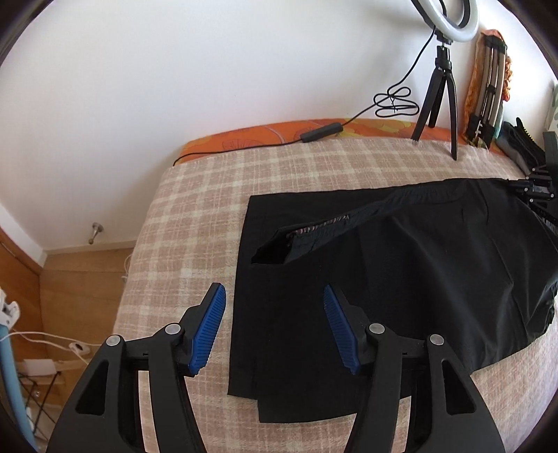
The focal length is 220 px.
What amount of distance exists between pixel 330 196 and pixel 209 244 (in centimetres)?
14.3

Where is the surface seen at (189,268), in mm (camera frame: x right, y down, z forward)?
(-89, 38, 209)

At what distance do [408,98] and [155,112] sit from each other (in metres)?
0.505

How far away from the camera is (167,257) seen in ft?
0.724

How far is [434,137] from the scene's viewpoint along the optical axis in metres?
0.321

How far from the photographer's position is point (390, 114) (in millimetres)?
352

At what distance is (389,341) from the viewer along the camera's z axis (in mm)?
63

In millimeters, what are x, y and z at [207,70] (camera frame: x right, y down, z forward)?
(-114, -272, 275)

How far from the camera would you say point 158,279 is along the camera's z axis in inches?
8.12

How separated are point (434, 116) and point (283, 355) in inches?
19.86

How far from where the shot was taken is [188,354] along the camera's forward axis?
0.206ft

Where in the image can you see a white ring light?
(450, 17)

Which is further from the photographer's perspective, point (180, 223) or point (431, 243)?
point (180, 223)

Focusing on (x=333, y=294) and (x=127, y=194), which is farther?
(x=127, y=194)

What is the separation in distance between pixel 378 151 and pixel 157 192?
0.344m

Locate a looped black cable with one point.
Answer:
[394,102]

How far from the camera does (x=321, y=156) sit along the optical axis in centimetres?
28.3

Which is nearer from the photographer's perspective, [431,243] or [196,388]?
[196,388]

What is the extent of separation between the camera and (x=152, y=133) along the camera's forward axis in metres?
0.361
